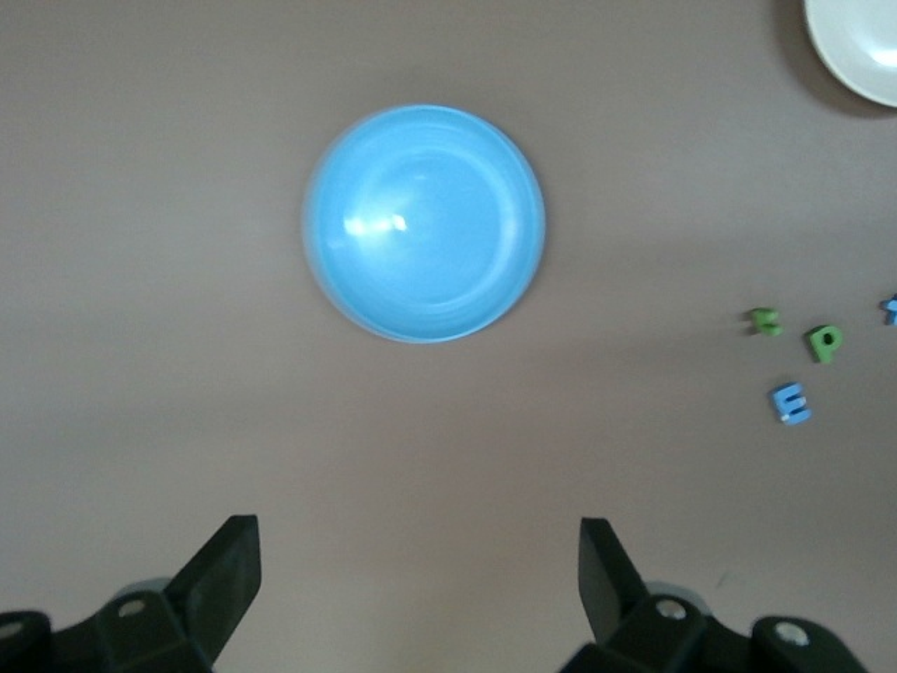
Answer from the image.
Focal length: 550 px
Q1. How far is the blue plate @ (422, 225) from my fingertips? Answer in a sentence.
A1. The Euclidean distance from the gripper fingertips to the blue plate @ (422, 225) is 35.9 cm.

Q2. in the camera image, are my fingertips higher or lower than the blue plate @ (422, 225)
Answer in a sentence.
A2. In the camera image, the fingertips appear lower than the blue plate @ (422, 225).

